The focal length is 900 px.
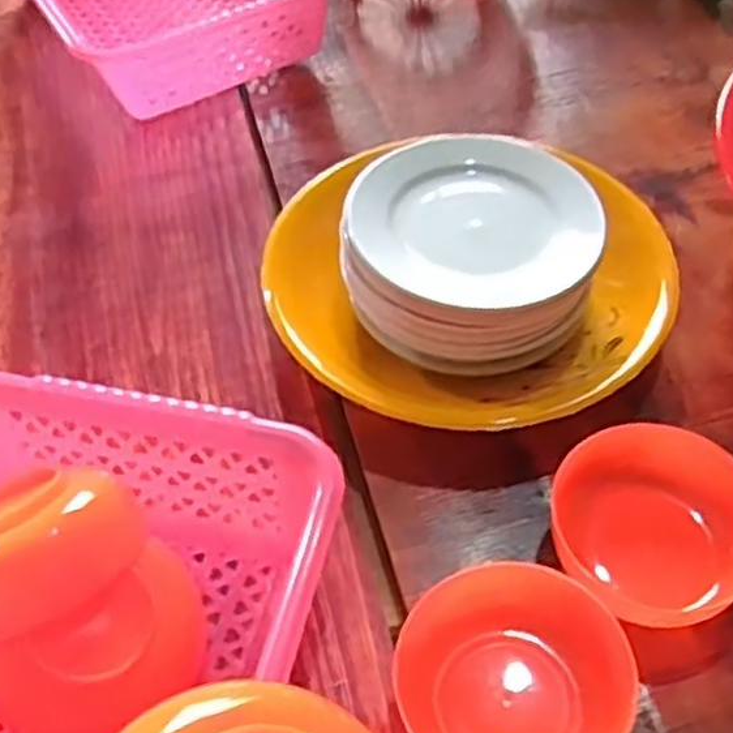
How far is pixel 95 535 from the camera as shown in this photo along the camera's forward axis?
418 millimetres

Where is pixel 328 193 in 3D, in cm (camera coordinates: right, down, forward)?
(-2.4, -10.7, 56.7)

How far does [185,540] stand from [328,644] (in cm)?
9.4

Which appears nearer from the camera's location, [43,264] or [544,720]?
[544,720]

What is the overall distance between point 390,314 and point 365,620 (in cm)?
16.7

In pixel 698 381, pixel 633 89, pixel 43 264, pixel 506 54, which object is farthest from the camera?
pixel 506 54

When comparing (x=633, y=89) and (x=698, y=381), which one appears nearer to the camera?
(x=698, y=381)

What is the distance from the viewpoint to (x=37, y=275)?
609mm

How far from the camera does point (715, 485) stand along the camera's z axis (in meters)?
0.44

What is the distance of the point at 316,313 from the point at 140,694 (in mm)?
242

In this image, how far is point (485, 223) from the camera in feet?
1.69

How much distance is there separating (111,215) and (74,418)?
232 mm

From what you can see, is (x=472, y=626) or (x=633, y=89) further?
(x=633, y=89)

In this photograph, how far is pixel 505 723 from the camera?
0.40 meters

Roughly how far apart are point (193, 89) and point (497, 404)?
14.98 inches

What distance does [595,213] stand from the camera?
517 mm

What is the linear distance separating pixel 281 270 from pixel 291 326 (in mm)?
40

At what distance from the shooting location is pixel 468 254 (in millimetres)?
501

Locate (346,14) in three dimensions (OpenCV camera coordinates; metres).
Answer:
(-0.018, -0.317, 0.830)

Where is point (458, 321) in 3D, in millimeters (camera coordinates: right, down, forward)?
(50, -24, 489)

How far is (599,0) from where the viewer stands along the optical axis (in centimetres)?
82.6

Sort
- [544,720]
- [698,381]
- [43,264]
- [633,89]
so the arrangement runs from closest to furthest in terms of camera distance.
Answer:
[544,720] < [698,381] < [43,264] < [633,89]

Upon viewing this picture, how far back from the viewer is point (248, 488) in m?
0.45
